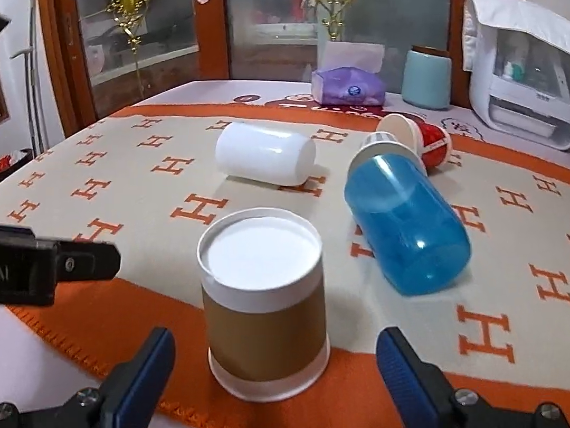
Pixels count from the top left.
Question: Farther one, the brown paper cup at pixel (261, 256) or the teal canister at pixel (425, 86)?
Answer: Looks like the teal canister.

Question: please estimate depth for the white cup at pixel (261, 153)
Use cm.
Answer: Depth: 31.2cm.

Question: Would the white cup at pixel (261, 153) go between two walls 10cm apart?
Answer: Yes

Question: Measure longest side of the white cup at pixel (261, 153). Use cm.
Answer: Around 10.4cm long.

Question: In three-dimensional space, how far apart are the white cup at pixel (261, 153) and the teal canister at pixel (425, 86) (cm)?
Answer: About 48.8cm apart.

